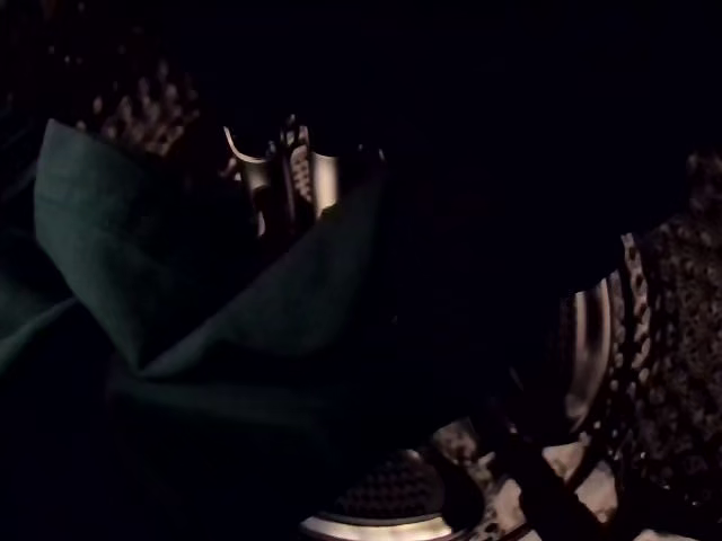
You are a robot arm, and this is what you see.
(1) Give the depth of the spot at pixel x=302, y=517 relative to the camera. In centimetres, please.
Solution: Roughly 7.7 centimeters from the viewpoint.
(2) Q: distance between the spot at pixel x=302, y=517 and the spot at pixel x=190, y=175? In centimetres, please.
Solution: approx 10.8 centimeters
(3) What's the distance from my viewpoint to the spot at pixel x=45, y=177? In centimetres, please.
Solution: Its depth is about 8.1 centimeters.
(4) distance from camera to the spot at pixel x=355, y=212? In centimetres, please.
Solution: The spot at pixel x=355, y=212 sits about 7.1 centimeters away.
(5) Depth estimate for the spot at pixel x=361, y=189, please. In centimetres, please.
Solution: Somewhere near 7.2 centimeters.
